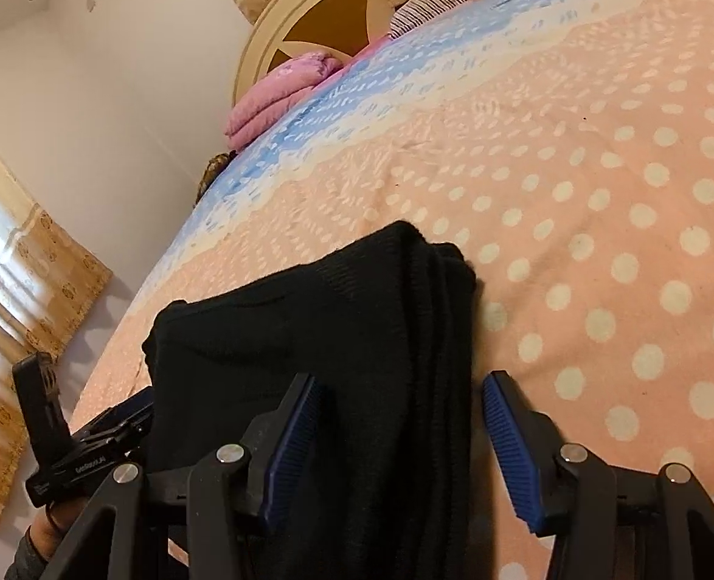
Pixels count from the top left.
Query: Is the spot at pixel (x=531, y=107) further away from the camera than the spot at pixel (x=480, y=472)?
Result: Yes
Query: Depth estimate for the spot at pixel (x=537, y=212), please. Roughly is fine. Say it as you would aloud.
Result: Five inches
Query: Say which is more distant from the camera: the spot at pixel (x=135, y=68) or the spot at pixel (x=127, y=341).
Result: The spot at pixel (x=135, y=68)
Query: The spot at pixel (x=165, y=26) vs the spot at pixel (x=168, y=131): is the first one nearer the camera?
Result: Yes
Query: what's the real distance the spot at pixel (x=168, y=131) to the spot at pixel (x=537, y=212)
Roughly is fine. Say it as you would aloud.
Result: One hundred one inches
